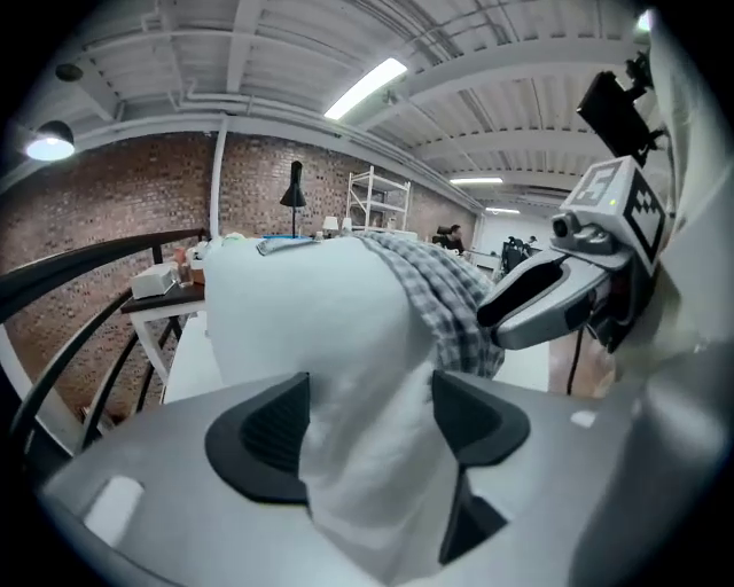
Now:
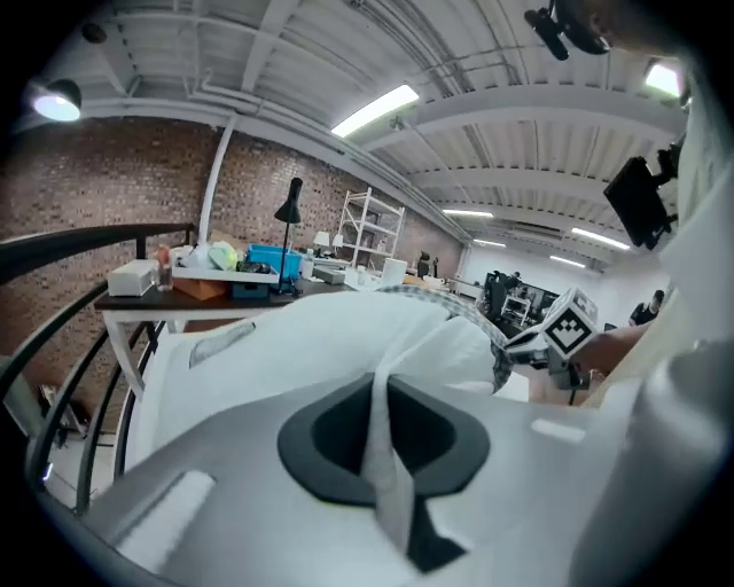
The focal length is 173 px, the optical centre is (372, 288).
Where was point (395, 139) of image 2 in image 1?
[390, 114]
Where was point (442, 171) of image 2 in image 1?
[444, 140]
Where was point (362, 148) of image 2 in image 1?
[359, 128]
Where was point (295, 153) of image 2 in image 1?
[292, 143]
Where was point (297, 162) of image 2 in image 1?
[295, 152]
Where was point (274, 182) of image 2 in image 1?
[276, 176]
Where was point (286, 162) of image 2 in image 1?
[284, 153]
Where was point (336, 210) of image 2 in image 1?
[341, 194]
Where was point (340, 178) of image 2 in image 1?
[340, 161]
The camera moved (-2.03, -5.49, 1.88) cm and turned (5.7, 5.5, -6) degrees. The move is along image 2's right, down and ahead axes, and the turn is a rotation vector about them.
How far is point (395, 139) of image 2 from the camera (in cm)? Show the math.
Match in image 1: (390, 114)
Lens distortion: too large to triangulate
Estimated depth ≈ 195.2 cm
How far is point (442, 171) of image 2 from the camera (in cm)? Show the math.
Match in image 1: (444, 140)
Lens distortion: too large to triangulate
Estimated depth ≈ 298.2 cm
